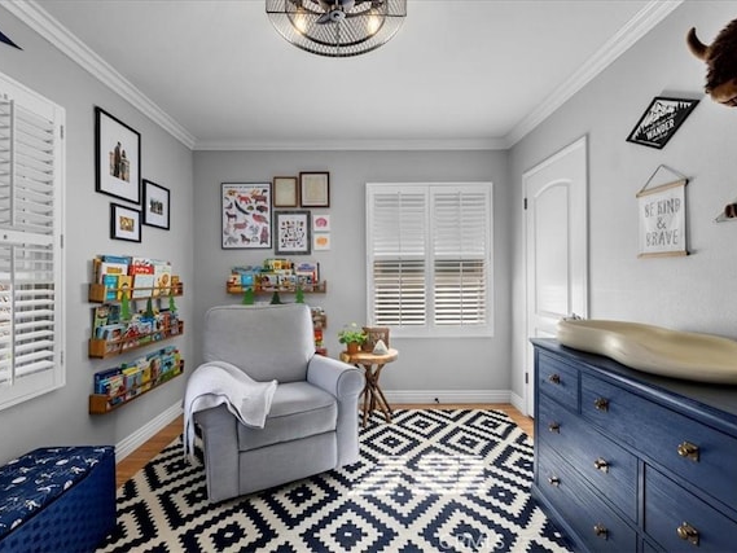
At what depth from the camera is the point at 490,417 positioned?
11.0ft

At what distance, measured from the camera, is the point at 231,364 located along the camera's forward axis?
2.57 meters

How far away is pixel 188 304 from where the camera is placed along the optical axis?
355cm

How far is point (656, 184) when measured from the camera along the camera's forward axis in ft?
6.34

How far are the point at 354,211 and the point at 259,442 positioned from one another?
89.2 inches

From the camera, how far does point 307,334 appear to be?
9.27 ft

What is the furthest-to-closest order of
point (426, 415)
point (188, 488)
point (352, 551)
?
point (426, 415) → point (188, 488) → point (352, 551)

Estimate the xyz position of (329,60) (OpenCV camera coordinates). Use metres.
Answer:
(-0.24, -1.29, 2.29)

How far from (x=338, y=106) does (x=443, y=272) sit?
1.74 metres

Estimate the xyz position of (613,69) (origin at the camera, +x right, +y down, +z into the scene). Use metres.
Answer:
(1.38, -1.17, 2.23)

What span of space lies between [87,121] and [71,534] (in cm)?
216

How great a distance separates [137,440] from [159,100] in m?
2.50

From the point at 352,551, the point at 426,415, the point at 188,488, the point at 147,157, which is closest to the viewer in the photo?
the point at 352,551

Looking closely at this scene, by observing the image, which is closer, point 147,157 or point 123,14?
point 123,14

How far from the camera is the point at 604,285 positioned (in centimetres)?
232

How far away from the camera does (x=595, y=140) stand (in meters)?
2.40

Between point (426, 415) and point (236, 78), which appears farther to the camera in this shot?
point (426, 415)

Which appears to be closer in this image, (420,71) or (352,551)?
(352,551)

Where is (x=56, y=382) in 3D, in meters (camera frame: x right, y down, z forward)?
(-1.64, 0.56, 1.97)

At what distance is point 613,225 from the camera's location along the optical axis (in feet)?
7.35

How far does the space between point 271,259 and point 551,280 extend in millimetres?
2403

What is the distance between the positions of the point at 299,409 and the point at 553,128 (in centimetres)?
266

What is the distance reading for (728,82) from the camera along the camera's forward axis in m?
1.11
